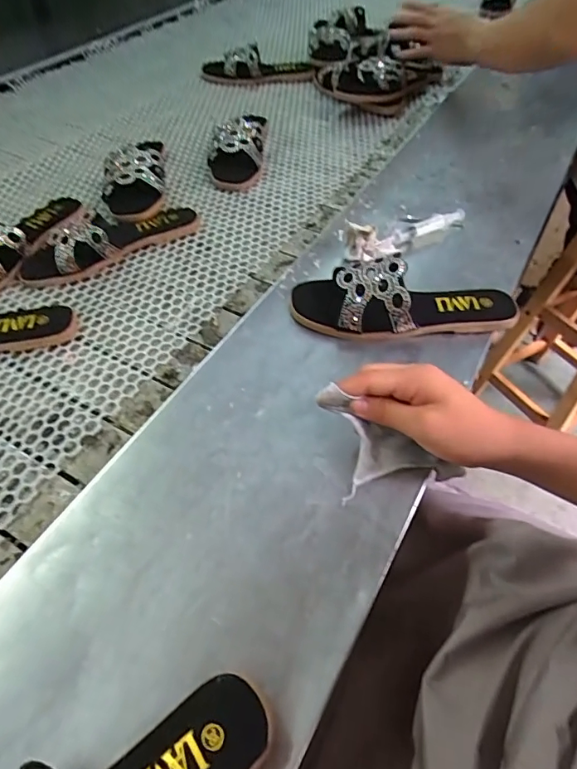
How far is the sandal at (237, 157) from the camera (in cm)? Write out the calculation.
Edges: (238, 116), (238, 191)
True size ≈ 12.0 cm
Apparent size = 191 − 116 = 75 px
Focal length ≈ 470 px
Distance from the camera = focal length × true size ÷ apparent size = 470 × 12.0 ÷ 75 = 75.2 cm
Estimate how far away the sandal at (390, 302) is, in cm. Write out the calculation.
Edges: (290, 311), (513, 299)
True size ≈ 23.5 cm
Apparent size = √((513 − 290)² + (311 − 299)²) = 223 px
Distance from the camera = focal length × true size ÷ apparent size = 470 × 23.5 ÷ 223 = 49.5 cm
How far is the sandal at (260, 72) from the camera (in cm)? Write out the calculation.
Edges: (201, 67), (315, 67)
True size ≈ 22.9 cm
Apparent size = 315 − 201 = 114 px
Distance from the camera = focal length × true size ÷ apparent size = 470 × 22.9 ÷ 114 = 94.4 cm
